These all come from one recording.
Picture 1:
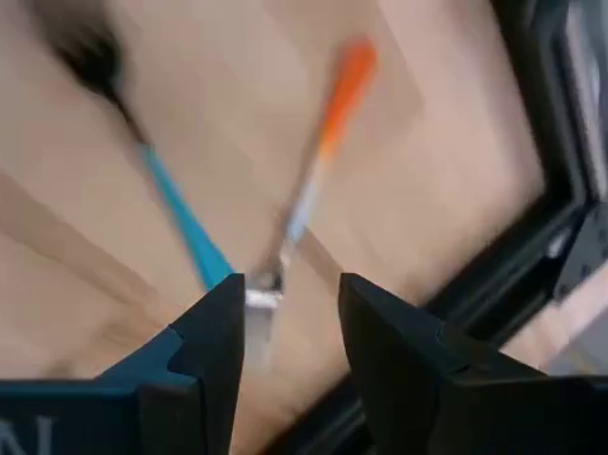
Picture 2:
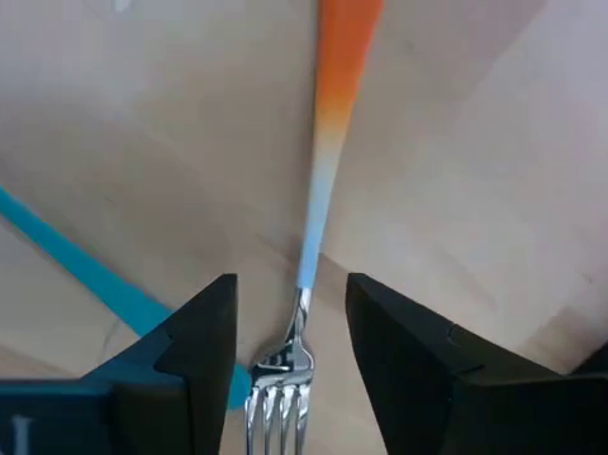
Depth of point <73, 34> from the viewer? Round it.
0.08 m
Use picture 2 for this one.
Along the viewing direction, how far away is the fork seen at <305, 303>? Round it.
0.13 m
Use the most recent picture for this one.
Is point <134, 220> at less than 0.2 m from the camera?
yes
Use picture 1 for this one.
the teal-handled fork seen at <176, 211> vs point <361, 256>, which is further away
point <361, 256>
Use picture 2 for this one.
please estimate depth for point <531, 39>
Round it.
0.11 m
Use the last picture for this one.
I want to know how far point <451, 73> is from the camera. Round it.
0.11 m
